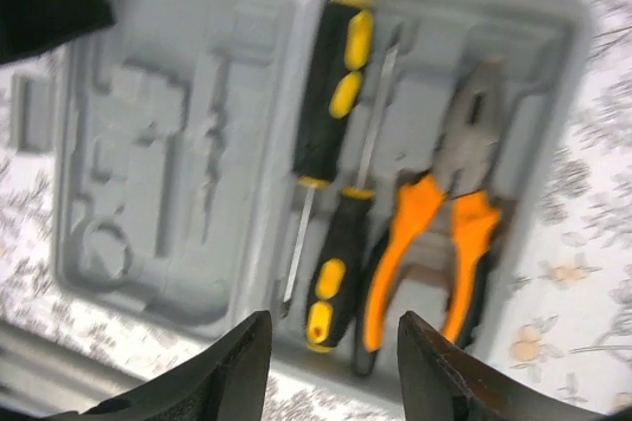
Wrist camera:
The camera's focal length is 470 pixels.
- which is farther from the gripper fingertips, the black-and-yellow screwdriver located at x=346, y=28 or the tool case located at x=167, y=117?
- The tool case
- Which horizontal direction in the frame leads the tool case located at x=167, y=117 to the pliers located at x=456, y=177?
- Right
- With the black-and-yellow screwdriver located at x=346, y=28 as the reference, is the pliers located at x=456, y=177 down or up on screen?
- Down
